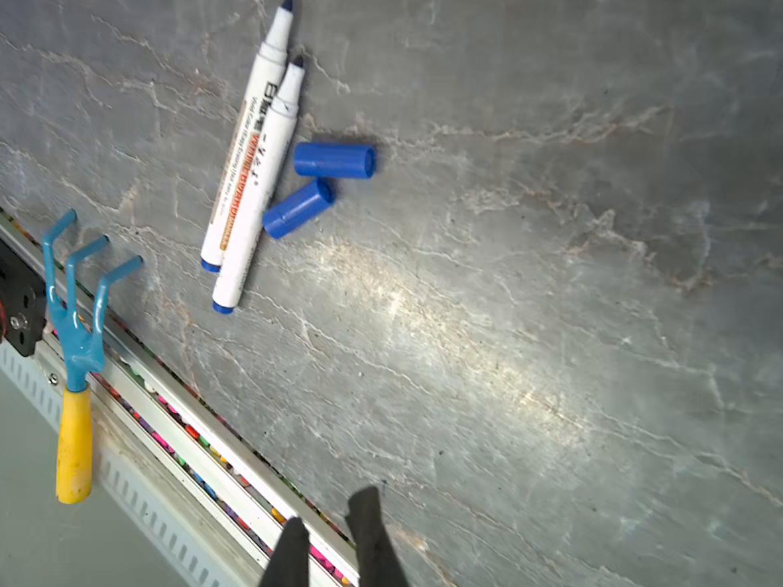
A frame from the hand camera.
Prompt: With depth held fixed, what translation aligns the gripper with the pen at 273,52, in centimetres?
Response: The move is 2.2 centimeters left and 8.6 centimeters up.

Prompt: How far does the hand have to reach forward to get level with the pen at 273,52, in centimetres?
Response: The pen at 273,52: 15.1 centimeters.

